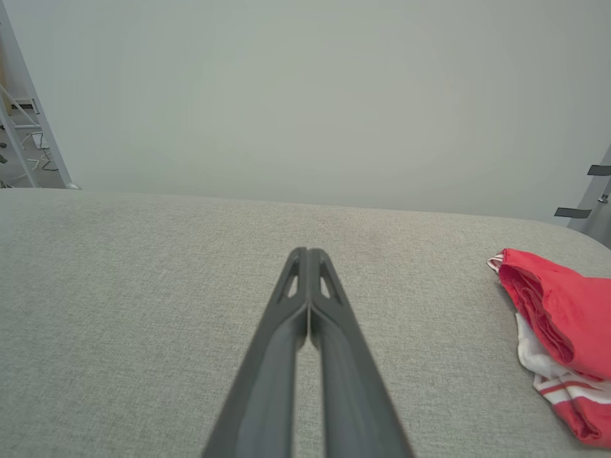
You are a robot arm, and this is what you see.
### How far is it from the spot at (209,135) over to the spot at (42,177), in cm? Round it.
about 136 centimetres

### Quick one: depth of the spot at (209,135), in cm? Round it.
about 66 centimetres

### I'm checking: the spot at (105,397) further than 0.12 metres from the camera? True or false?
true

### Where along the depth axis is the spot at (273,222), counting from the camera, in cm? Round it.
about 41 centimetres

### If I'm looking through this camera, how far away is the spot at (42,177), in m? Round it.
about 1.47 metres

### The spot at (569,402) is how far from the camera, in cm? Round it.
about 21 centimetres

